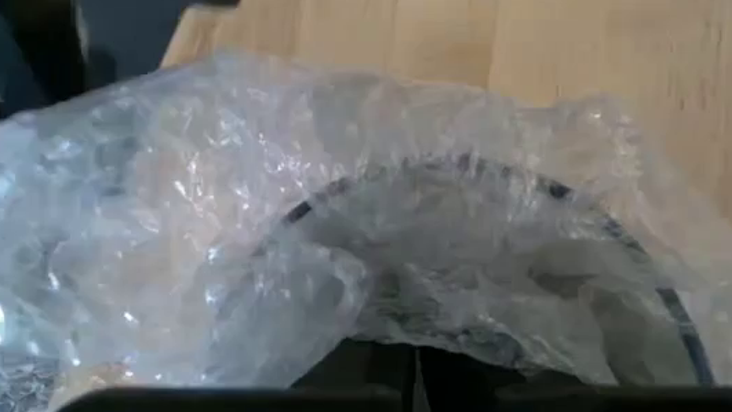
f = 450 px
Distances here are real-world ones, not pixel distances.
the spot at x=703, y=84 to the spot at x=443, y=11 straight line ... 9.7 centimeters
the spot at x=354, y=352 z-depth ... 6.5 centimeters
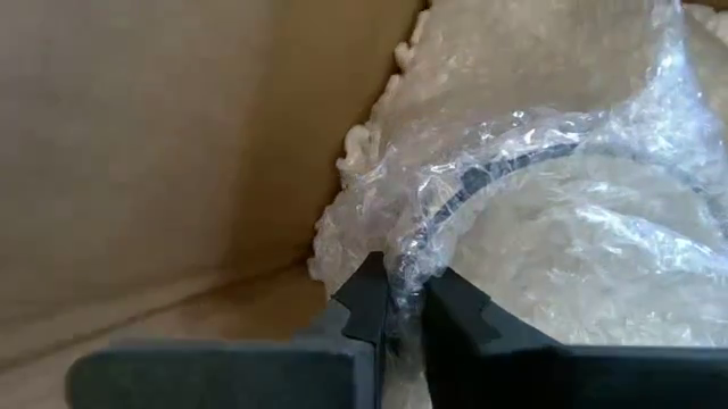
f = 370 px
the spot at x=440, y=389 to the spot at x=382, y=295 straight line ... 2.5 centimeters
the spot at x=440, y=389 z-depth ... 8.0 centimeters
